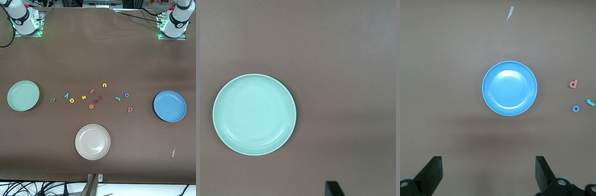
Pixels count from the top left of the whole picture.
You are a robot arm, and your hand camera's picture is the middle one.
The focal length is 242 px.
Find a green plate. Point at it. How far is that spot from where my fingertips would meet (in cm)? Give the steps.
Where the fingertips would meet: pixel (256, 186), depth ≈ 16.4 cm
Green plate: pixel (254, 115), depth ≈ 59.7 cm
Ahead = object depth − fingertip depth = 59.7 − 16.4 = 43.3 cm
Right of the fingertips ≈ -3.4 cm
Down from the fingertips ≈ -1.8 cm
Straight-line distance = √(ahead² + right² + down²) = √(43.3² + (-3.4)² + (-1.8)²) = 43.5 cm
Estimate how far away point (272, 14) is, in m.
0.565
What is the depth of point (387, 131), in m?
0.611
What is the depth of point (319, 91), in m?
0.594
